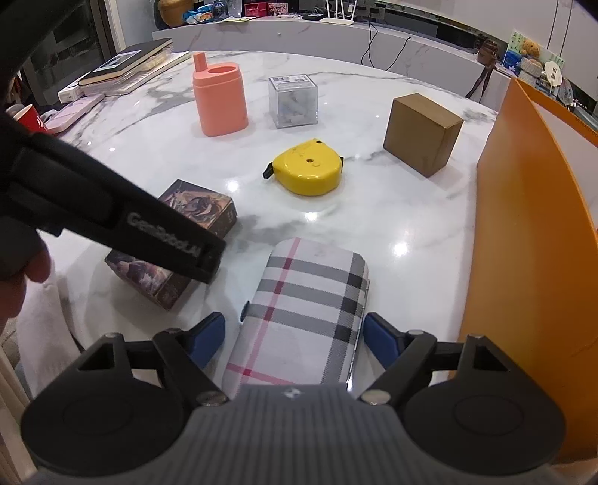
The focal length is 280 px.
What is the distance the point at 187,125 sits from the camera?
1.004 feet

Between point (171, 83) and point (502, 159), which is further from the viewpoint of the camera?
point (171, 83)

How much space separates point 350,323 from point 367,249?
0.08 metres

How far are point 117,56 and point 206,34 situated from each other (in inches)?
64.88

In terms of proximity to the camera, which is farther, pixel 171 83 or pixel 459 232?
pixel 171 83

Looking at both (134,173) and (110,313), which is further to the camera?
(134,173)

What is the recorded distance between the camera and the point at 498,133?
19.2 centimetres

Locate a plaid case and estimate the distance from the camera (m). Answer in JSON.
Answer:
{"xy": [303, 316], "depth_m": 0.132}

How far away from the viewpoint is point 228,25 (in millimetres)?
1449

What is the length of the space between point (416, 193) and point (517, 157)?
103 millimetres

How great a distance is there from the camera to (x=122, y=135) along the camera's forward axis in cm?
30.8

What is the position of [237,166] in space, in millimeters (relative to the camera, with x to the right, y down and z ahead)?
(-56, -82, 256)

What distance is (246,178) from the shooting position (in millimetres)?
245

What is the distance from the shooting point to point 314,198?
23.0 cm

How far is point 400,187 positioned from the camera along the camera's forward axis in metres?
0.23

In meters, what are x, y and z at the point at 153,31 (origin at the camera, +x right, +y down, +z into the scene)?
(-1.317, -2.022, 1.709)

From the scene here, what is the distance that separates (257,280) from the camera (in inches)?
7.35

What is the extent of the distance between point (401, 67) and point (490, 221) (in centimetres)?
156.4
